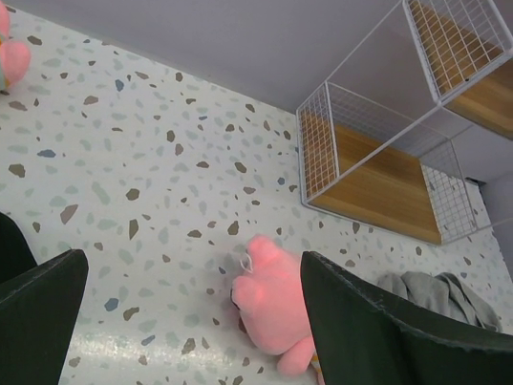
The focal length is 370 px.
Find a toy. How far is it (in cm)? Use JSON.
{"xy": [267, 293], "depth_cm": 38.7}
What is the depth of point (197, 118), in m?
0.560
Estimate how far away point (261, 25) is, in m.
0.541
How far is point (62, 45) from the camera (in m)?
0.514
